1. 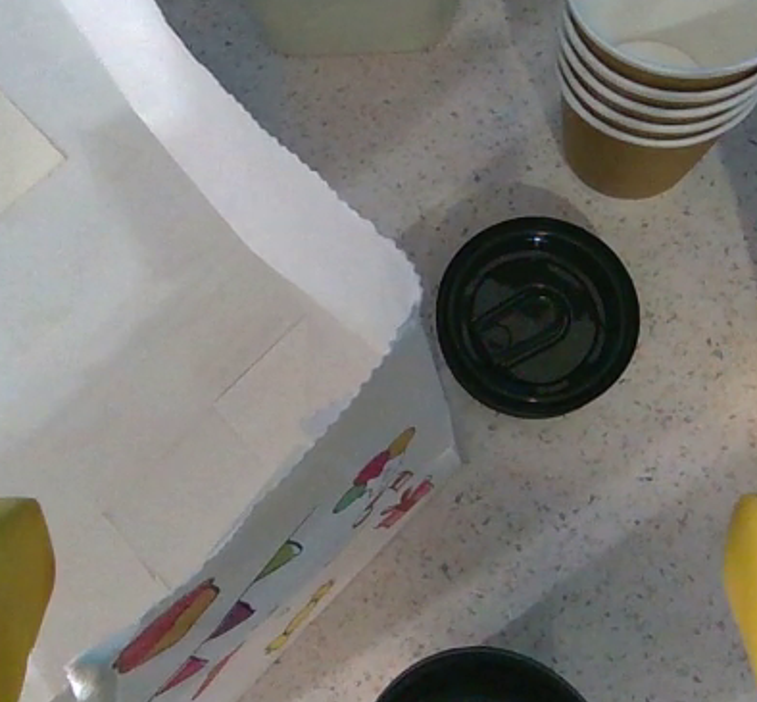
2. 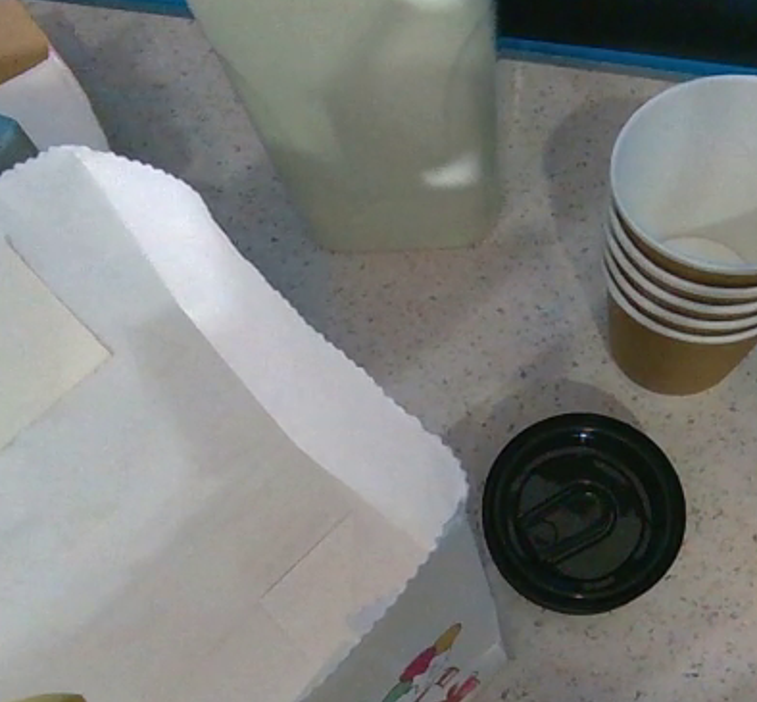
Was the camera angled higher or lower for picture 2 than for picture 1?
higher
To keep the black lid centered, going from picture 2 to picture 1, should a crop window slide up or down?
up
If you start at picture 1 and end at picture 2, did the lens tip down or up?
up
